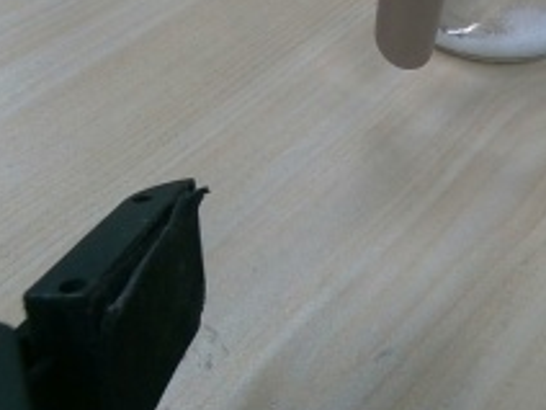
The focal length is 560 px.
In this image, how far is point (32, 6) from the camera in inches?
8.17

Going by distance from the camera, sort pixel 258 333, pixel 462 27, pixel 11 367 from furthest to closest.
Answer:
pixel 462 27
pixel 258 333
pixel 11 367

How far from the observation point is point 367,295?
0.452 ft

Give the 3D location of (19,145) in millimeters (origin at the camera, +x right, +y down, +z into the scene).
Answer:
(-72, -17, 173)

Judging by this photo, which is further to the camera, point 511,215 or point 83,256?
point 511,215

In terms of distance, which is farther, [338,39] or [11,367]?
[338,39]

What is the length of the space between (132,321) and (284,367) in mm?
63

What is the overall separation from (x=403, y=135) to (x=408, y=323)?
5.8 centimetres

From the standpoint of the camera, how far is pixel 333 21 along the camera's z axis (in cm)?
19.2

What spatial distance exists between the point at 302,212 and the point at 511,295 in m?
0.058

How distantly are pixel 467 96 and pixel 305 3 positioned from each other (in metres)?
0.070

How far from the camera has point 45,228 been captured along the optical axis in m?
0.157

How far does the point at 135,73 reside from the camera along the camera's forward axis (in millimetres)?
186

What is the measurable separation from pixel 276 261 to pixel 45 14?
0.421ft

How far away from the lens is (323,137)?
0.542 ft

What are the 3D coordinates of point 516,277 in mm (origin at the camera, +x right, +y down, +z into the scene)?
(62, 19, 136)

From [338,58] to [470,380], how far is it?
0.357ft

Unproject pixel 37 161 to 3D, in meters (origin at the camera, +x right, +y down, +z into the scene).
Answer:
(-0.065, -0.013, 0.169)

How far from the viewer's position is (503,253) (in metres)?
0.140

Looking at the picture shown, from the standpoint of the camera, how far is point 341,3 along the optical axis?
0.649 feet

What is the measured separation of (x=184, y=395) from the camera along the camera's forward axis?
0.426 feet

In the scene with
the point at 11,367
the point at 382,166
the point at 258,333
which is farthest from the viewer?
the point at 382,166
